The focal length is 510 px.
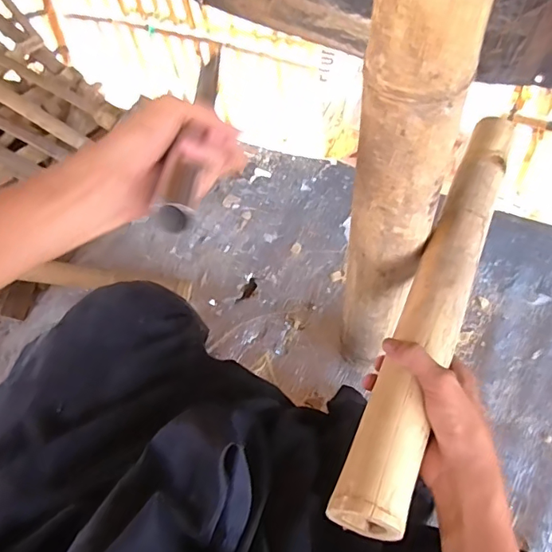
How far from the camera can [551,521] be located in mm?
580

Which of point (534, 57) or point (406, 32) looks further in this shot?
point (534, 57)

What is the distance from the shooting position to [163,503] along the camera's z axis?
42.4 centimetres

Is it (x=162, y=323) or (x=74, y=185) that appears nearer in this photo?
(x=74, y=185)

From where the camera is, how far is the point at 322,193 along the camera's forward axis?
975mm

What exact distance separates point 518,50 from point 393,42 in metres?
0.936

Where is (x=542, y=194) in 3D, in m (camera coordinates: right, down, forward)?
(0.811, -0.247, 1.531)

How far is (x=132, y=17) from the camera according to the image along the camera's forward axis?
1.970m

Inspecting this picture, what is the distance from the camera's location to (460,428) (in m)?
0.396

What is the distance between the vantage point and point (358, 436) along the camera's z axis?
1.401 ft

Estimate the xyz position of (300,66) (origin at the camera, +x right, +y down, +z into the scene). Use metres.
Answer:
(0.087, -0.737, 1.783)

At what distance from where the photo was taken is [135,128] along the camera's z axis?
40.2 centimetres

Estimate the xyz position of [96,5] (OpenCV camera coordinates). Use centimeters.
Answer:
(-71.5, -107.8, 203.5)

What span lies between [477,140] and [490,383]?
1.082ft

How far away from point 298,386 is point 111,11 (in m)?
1.866

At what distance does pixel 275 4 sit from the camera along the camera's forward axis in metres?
1.363

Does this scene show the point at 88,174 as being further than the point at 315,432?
No

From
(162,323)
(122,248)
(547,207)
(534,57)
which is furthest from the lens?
(547,207)

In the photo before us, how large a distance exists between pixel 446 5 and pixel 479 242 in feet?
0.865

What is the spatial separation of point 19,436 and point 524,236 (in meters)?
0.798

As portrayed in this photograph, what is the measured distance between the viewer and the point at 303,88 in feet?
6.021

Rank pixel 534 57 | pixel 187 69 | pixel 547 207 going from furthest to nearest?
pixel 187 69, pixel 547 207, pixel 534 57

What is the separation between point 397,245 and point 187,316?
0.893 feet
